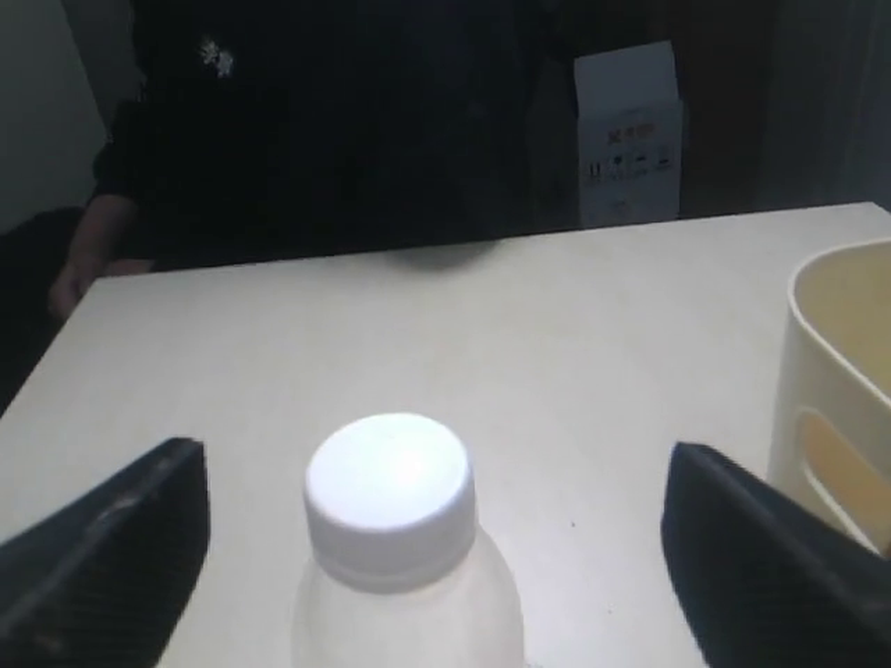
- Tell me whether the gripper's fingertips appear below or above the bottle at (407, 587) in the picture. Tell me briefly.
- The gripper's fingertips appear above the bottle at (407, 587) in the picture.
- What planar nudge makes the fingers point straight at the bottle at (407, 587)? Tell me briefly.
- 0.8 cm left and 4.4 cm down, then it's aligned.
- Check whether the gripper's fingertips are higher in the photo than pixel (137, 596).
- Yes.
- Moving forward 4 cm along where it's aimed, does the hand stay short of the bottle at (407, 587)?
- no
